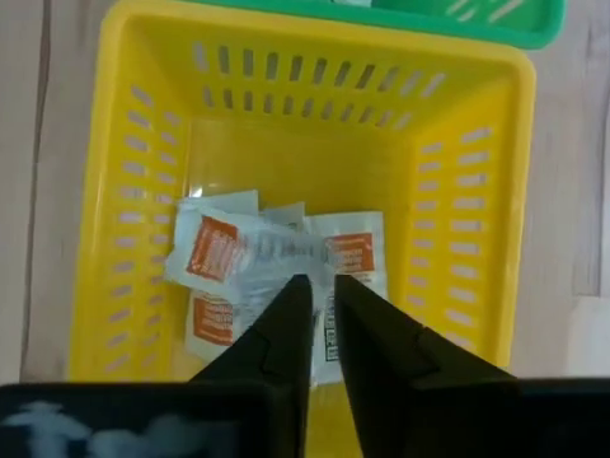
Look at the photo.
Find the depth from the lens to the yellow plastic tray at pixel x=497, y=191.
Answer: 116 mm, roughly.
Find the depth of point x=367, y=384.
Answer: 80 mm, roughly.
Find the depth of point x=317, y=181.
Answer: 160 mm, roughly.
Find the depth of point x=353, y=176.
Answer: 162 mm, roughly.
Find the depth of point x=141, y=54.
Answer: 108 mm, roughly.
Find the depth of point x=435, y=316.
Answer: 140 mm, roughly.
